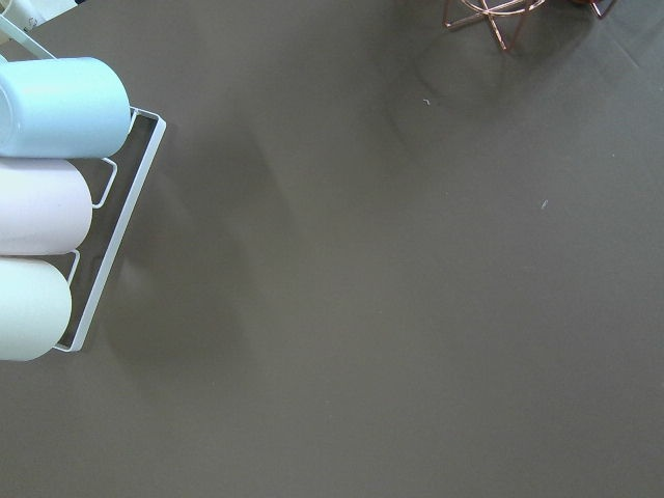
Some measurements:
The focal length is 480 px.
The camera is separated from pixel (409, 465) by 38.6 cm.
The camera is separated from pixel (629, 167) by 40.7 cm.
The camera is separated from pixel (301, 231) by 42.8 cm.
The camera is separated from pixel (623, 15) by 43.0 cm.
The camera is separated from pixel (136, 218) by 44.7 cm.
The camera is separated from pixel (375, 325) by 40.8 cm.
